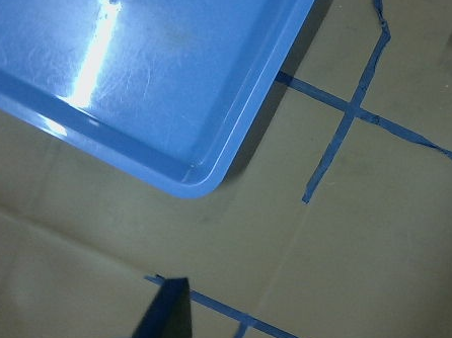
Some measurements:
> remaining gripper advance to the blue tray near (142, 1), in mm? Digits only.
294
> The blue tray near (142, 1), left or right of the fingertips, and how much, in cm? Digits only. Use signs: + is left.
+15.5
